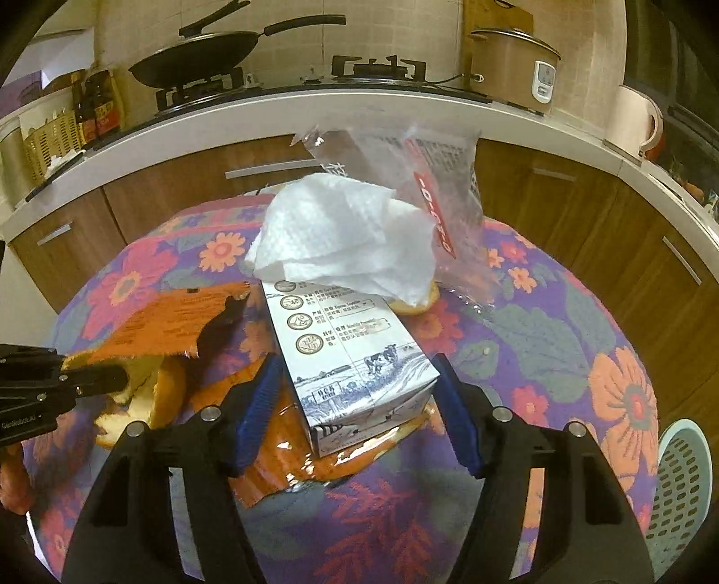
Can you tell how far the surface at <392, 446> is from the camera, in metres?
0.121 m

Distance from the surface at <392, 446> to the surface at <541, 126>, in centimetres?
50.3 cm

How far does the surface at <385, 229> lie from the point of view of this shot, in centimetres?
10.7 cm

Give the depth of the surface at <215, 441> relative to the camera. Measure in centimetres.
6.4 cm

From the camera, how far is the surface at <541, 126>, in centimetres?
32.7 cm

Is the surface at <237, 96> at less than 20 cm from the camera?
No

